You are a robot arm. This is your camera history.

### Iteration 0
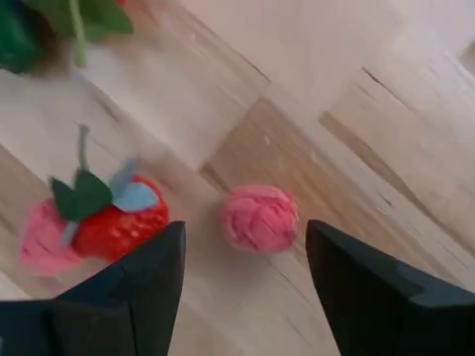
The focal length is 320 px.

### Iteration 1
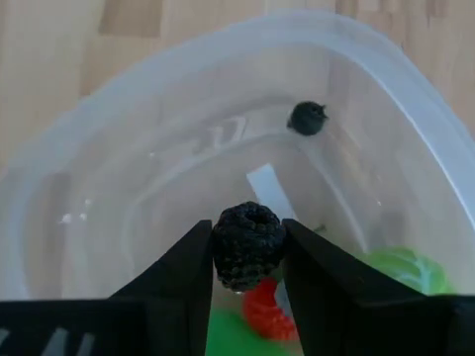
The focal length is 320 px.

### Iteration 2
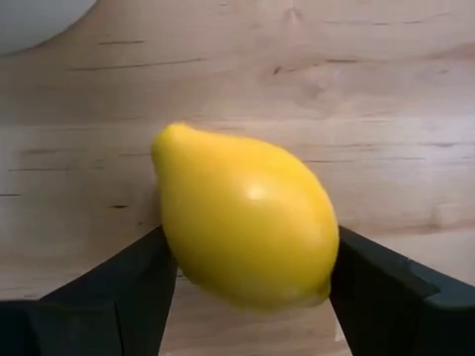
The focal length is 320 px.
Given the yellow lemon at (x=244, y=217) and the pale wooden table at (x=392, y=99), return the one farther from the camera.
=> the pale wooden table
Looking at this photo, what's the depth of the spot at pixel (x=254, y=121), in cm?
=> 10.3 centimeters
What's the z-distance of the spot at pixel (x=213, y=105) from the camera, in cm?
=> 9.9 centimeters
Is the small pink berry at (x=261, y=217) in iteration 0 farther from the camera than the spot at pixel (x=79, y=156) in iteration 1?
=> nope
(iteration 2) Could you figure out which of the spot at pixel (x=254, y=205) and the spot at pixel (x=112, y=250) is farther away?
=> the spot at pixel (x=112, y=250)
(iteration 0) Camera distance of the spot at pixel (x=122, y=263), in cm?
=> 7.2 centimeters
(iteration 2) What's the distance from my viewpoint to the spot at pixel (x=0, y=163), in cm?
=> 8.9 centimeters
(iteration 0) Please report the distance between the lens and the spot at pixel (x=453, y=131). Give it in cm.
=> 11.9 centimeters
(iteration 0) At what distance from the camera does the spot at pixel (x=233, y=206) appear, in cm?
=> 11.3 centimeters
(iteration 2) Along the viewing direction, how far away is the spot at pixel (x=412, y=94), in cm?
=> 11.3 centimeters
